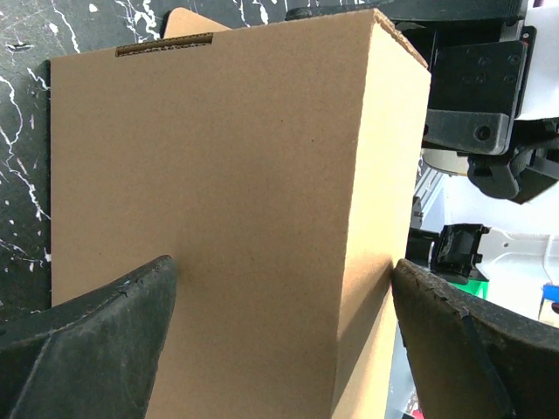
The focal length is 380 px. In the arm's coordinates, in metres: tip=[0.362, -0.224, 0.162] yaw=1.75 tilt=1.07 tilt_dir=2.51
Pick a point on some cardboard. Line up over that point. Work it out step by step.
Cardboard: at (236, 134)
Where the gripper would land: (281, 258)
Offset right in the picture ≈ -0.017 m
Offset up in the picture ≈ 0.048 m
Picture right, in the arm's axes = (cos(yaw), sin(yaw)) = (cos(1.75), sin(1.75)) = (-0.178, 0.984)
Picture up, in the arm's axes = (-sin(yaw), cos(yaw)) = (-0.984, -0.178)
Move = offset right * picture right + offset up * picture up = -0.017 * (-0.178, 0.984) + 0.048 * (-0.984, -0.178) = (-0.044, -0.025) m
Goal = tip + move = (0.362, -0.224) + (-0.044, -0.025) = (0.318, -0.249) m
Length of the move = sqrt((-0.044)^2 + (-0.025)^2) = 0.051 m
Lined up already (within 0.02 m)? 0.051 >= 0.02, so no
